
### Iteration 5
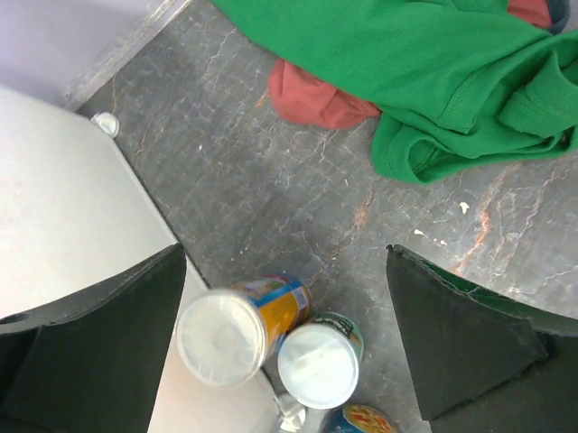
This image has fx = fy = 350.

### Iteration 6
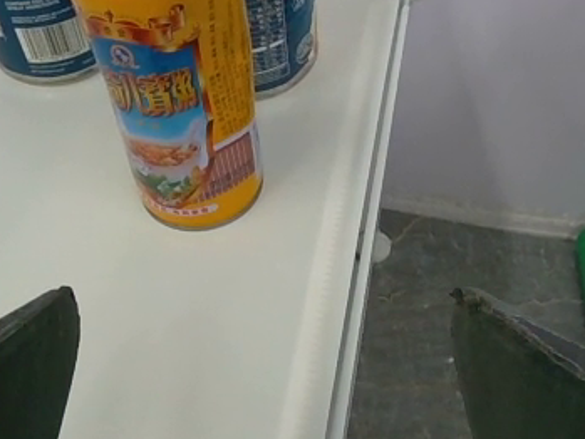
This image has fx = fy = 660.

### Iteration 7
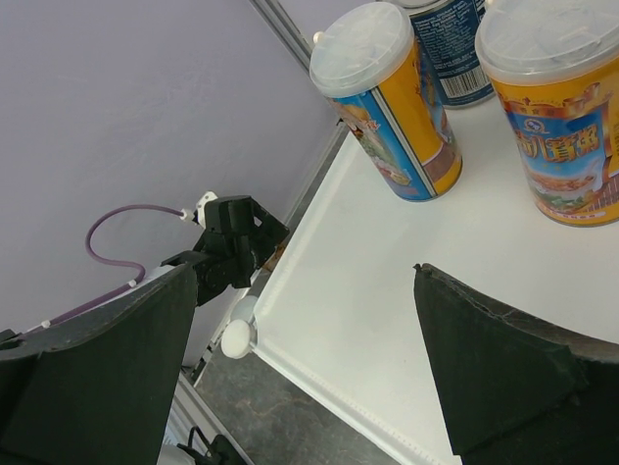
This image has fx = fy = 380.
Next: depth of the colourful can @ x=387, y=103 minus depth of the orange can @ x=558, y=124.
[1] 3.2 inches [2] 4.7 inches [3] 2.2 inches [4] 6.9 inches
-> [3]
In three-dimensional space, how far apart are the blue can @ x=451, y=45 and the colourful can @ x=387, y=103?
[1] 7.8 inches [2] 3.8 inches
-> [2]
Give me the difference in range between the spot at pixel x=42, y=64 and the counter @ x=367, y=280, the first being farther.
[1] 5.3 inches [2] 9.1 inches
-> [2]
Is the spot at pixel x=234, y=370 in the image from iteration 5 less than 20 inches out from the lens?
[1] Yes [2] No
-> [1]
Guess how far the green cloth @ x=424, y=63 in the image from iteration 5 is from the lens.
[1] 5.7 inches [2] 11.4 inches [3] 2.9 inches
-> [2]
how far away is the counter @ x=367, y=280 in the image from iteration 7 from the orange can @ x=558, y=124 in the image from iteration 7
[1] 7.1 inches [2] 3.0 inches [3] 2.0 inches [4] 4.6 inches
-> [1]
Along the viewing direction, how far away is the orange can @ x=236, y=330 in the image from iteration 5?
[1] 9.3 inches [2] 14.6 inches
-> [1]
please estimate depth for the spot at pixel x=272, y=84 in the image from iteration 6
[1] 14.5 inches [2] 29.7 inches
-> [1]
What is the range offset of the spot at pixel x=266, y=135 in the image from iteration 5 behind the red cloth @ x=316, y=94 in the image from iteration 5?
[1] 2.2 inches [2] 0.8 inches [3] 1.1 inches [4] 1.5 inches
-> [1]
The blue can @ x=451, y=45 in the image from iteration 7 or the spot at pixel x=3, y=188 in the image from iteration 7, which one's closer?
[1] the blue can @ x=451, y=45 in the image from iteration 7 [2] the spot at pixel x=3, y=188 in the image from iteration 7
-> [1]
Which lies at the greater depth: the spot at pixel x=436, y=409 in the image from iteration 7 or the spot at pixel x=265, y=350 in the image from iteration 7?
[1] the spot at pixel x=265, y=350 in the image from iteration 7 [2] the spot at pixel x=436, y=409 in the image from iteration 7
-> [1]
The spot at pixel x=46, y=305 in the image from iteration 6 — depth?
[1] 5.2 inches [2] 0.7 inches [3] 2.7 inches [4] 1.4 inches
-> [1]
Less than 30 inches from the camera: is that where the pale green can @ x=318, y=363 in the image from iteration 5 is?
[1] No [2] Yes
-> [2]
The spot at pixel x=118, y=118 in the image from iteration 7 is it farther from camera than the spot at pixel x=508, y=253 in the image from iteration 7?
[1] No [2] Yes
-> [2]
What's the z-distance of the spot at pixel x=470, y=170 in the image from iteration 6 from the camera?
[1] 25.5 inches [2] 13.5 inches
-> [1]
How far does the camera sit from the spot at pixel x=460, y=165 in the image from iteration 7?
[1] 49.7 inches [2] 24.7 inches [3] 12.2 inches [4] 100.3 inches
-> [3]
